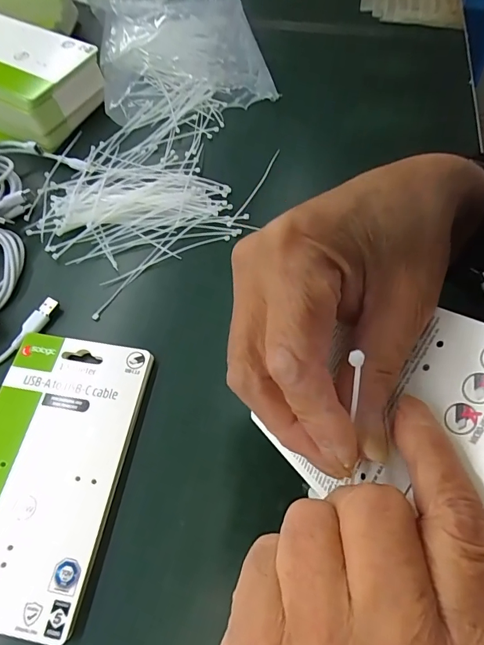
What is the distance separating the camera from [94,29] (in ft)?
1.809

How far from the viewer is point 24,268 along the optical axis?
36.5cm

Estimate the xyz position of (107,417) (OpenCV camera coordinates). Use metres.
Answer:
(-0.093, 0.066, 0.296)

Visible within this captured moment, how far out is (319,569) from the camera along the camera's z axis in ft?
0.442

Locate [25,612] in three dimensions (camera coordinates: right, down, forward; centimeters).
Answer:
(-12.1, 16.3, 24.1)

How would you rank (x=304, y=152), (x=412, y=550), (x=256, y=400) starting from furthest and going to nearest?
(x=304, y=152) > (x=256, y=400) > (x=412, y=550)

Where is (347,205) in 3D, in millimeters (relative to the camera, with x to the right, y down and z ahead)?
(39, -44, 161)

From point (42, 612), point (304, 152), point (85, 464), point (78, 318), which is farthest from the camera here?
point (304, 152)

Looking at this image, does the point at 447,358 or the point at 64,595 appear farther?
the point at 64,595

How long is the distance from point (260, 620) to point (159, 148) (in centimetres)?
42.1

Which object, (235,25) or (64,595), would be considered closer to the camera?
(64,595)

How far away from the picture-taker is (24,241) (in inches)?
14.81

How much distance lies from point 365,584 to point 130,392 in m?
0.212

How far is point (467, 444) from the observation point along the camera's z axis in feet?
0.510

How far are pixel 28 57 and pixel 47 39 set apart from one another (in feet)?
0.103

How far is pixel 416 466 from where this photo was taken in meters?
0.150

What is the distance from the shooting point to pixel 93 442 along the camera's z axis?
0.944 ft

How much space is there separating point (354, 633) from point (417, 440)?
63 mm

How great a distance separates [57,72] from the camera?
41.0cm

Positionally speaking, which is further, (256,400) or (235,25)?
(235,25)

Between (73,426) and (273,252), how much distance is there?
21.2 centimetres

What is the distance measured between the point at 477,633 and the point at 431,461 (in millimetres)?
46

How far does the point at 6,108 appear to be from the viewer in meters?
0.406
